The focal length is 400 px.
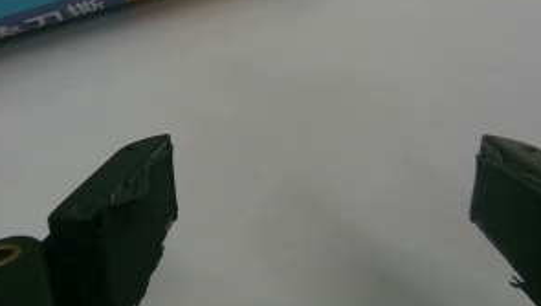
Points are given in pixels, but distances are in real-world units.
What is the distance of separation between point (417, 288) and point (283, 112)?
8.0 cm

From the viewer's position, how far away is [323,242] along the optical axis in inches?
5.18

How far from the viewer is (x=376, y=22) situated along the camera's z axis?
18.6cm

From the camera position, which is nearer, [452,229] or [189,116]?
[452,229]

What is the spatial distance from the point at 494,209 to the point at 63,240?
8.2 centimetres

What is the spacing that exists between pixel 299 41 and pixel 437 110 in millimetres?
68

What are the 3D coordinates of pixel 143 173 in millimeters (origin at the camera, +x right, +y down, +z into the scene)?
(-25, 4, 81)

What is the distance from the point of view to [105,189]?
73 millimetres

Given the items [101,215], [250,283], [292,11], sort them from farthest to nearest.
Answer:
[292,11] > [250,283] > [101,215]

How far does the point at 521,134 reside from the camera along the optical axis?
152 mm

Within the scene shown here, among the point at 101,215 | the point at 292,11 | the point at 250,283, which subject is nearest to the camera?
the point at 101,215

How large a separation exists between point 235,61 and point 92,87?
60mm

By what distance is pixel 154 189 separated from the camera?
8.5cm

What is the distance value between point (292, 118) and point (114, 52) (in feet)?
0.283

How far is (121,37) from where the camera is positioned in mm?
183

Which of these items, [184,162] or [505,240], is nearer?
[505,240]

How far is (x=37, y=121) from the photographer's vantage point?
0.160 metres

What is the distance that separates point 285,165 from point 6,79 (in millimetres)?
125

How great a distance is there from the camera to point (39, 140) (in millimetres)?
155

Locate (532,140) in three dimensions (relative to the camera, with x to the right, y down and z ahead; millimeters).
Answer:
(103, -5, 151)

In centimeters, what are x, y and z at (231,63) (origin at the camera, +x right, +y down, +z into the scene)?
(-1.7, -3.9, 17.4)

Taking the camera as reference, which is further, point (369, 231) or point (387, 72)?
point (387, 72)

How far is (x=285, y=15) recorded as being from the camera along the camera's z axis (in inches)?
7.44
